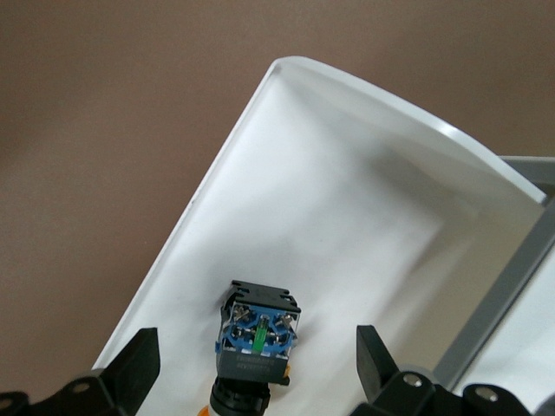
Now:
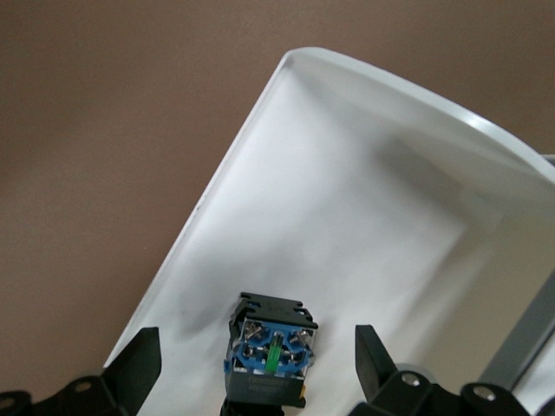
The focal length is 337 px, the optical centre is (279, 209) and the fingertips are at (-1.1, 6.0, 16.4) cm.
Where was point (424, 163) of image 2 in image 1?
[409, 166]
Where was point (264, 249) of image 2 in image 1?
[255, 241]
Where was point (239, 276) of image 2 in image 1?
[231, 265]
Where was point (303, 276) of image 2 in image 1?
[291, 267]
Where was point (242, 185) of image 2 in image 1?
[234, 181]
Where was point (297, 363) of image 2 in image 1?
[282, 344]
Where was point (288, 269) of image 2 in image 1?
[277, 260]
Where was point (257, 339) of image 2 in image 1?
[245, 321]
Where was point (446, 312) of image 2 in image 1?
[425, 303]
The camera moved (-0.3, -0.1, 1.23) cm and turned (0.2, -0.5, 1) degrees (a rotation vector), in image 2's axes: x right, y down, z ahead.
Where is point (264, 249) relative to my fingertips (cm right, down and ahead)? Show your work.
Match in image 1: (255, 241)
Lens distortion: small
Corrected for the turn = (255, 241) rotated by (-0.2, 0.5, -1) degrees = (259, 243)
Disparity in y = 243 − 249 = -6 px, too small to triangulate
Depth ≈ 16.6 cm
Right of the camera = (x − centre x) × depth / focal length = (264 − 279) × 16.6 / 337 = -0.7 cm
Down from the camera = (y − centre y) × depth / focal length = (249 − 209) × 16.6 / 337 = 2.0 cm
From the fingertips = (right, down, depth) − fingertips = (-0.7, 2.0, 16.6) − (-1.1, 6.0, 16.4) = (0.4, -4.0, 0.2) cm
Between the fingers? no
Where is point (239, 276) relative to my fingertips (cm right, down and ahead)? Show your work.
Match in image 1: (231, 265)
Lens distortion: small
Corrected for the turn = (231, 265) rotated by (-0.2, 0.5, -1) degrees = (235, 267)
Disparity in y = 267 − 276 = -9 px, too small to triangulate
Depth ≈ 16.6 cm
Right of the camera = (x − centre x) × depth / focal length = (239 − 279) × 16.6 / 337 = -2.0 cm
Down from the camera = (y − centre y) × depth / focal length = (276 − 209) × 16.6 / 337 = 3.3 cm
From the fingertips = (right, down, depth) − fingertips = (-2.0, 3.3, 16.6) − (-1.1, 6.0, 16.4) = (-0.9, -2.7, 0.2) cm
Between the fingers? no
